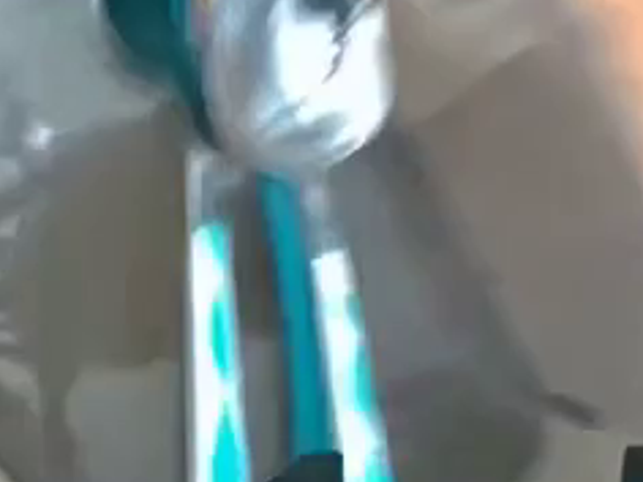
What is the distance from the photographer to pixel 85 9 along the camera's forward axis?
0.620 feet

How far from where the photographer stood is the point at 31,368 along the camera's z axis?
196 millimetres

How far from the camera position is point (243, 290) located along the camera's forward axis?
19.5 cm

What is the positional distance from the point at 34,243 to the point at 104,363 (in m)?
0.030

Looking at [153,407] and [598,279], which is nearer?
[153,407]

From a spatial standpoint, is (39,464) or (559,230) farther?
(559,230)

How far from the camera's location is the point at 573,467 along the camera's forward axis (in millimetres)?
230

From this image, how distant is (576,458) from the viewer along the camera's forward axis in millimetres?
231

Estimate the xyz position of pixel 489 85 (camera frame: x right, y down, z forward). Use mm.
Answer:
(41, -37, 214)

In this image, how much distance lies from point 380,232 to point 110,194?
0.062 m

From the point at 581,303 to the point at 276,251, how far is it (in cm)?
8.5

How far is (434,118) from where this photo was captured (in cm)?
21.2

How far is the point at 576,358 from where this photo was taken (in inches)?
8.97

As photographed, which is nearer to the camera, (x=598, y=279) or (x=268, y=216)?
(x=268, y=216)

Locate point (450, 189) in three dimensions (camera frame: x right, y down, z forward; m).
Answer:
(0.032, -0.012, 0.215)

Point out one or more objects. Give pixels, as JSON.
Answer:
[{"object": "teal-and-silver packet", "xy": [265, 14]}]

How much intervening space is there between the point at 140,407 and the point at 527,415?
3.86 inches

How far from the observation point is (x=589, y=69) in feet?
0.720
